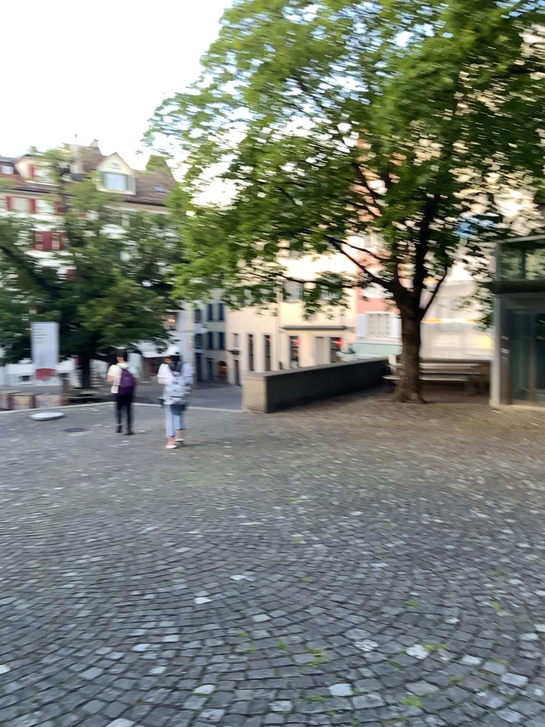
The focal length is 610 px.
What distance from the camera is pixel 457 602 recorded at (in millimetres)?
3092

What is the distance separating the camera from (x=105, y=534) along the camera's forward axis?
15.2ft

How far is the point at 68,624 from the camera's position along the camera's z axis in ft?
10.1

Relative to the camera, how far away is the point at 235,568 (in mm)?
3770

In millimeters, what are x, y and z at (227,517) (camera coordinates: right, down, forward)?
(-362, 1318, 4969)

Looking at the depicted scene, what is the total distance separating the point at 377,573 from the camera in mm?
3557

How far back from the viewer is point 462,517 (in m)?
4.59

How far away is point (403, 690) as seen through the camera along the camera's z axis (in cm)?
234

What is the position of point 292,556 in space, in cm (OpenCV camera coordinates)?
(14, 130, 394)

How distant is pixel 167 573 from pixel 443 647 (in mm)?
1763

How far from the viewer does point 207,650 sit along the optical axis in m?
2.72

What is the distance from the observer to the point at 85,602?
11.0 feet

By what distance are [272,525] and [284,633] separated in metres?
1.83

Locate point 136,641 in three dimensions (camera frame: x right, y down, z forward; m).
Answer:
(-0.63, 1.34, 2.84)
